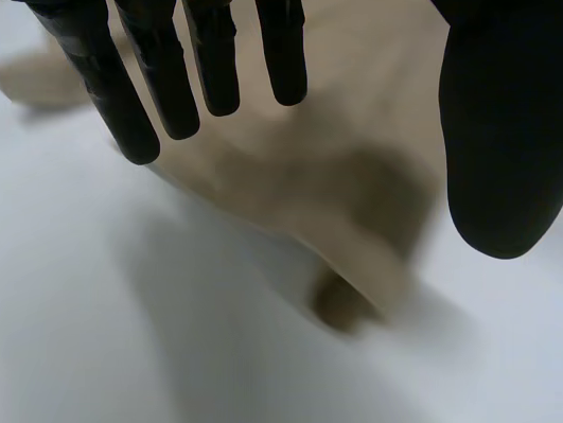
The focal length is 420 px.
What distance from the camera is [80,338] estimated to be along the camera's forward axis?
0.301 metres

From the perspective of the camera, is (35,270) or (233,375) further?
(35,270)

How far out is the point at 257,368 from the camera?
0.281 metres

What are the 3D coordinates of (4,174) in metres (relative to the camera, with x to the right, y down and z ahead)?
(-0.257, -0.034, 0.385)

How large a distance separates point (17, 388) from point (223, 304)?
0.492 ft

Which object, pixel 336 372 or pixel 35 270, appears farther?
pixel 35 270

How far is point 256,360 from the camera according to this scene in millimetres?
283

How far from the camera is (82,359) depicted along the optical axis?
0.960 feet

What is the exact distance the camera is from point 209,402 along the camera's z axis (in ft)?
0.894

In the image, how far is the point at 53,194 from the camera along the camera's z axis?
1.212ft

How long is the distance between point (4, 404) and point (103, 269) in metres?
0.107

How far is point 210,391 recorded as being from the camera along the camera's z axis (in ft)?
0.905

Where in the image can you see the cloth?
(347, 184)

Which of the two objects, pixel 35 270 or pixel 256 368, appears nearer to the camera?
pixel 256 368

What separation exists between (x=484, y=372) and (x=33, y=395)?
11.87 inches

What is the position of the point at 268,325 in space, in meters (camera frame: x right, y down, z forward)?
(-0.009, 0.081, 0.295)

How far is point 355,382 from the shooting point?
272 mm

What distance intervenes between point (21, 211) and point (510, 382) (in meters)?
0.402
